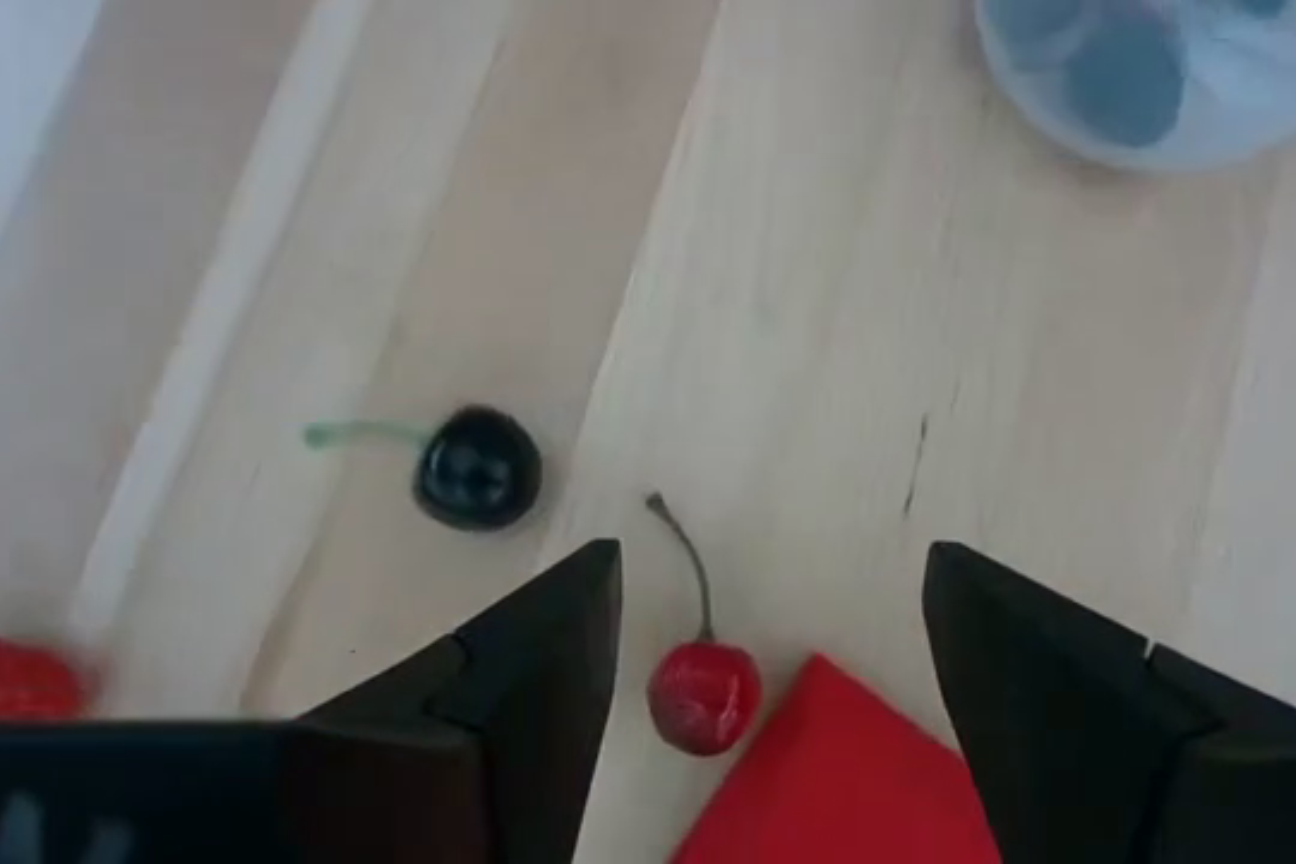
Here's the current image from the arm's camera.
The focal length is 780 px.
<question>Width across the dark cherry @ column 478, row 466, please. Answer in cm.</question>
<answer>I'd put it at 2.2 cm.</answer>
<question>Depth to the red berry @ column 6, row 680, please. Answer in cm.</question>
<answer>I'd estimate 15.1 cm.</answer>
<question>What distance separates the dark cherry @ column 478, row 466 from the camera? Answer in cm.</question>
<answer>14.7 cm.</answer>
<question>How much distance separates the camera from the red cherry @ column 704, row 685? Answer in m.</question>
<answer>That's 0.145 m.</answer>
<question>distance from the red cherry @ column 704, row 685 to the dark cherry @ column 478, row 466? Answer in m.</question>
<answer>They're about 0.059 m apart.</answer>
